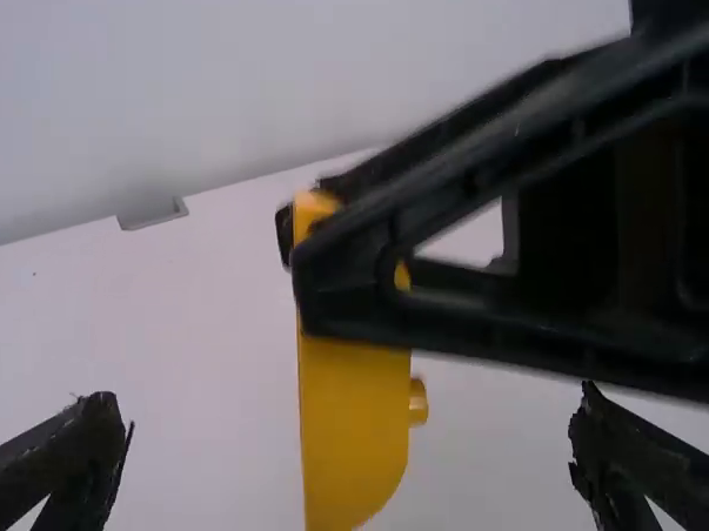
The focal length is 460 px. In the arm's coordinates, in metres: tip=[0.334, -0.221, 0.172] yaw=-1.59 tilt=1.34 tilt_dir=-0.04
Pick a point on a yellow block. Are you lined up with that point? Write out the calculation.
Yellow block: at (355, 438)
Going straight down, the gripper lands at: (345, 420)
Gap right in the picture: about 0.001 m
Gap up in the picture: about -0.006 m
Picture right, in the arm's axes = (cos(yaw), sin(yaw)) = (cos(-1.59), sin(-1.59)) = (-0.019, -1.000)
Picture up, in the arm's axes = (-sin(yaw), cos(yaw)) = (1.000, -0.019)
Move = gap right * picture right + gap up * picture up = 0.001 * (-0.019, -1.000) + (-0.006) * (1.000, -0.019) = (-0.006, -0.001) m
Goal = tip + move = (0.334, -0.221) + (-0.006, -0.001) = (0.328, -0.222) m
Distance to move = sqrt((-0.006)^2 + (-0.001)^2) = 0.006 m
Lined up (within 0.02 m)? 0.006 < 0.02, so yes
